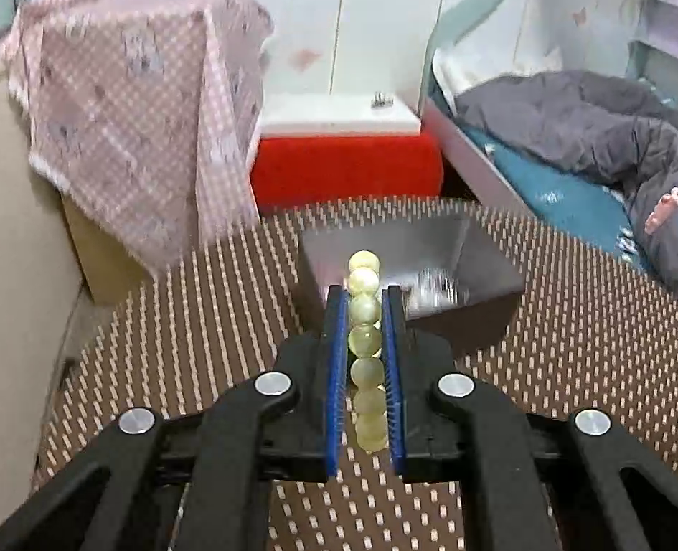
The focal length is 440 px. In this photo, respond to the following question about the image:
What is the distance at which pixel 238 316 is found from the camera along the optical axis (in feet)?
1.108

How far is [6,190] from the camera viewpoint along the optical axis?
0.728m

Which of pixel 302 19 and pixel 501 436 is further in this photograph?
pixel 302 19

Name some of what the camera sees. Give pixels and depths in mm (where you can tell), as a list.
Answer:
- charm [665,210]
- round bench [613,343]: 330 mm
- bed [613,149]: 1044 mm
- grey metal tray [495,264]: 322 mm

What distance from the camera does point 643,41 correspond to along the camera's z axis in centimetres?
155.4

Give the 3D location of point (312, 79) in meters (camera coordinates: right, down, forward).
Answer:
(-0.108, -0.744, 1.582)

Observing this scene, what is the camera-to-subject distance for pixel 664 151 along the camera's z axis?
876 millimetres

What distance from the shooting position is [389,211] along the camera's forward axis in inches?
18.21

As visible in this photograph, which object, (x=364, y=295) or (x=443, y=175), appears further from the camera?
(x=443, y=175)

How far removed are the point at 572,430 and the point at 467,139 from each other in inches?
56.19

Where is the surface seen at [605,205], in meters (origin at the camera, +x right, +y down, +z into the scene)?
(0.732, -0.165, 1.050)

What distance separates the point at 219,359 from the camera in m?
0.306

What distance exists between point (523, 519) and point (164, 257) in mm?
1107

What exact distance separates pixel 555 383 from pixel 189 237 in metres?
0.912

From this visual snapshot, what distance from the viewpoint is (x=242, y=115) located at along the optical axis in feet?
3.951

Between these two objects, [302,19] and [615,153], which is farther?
[302,19]

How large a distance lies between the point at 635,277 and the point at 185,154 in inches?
34.36

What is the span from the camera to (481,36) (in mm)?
1538
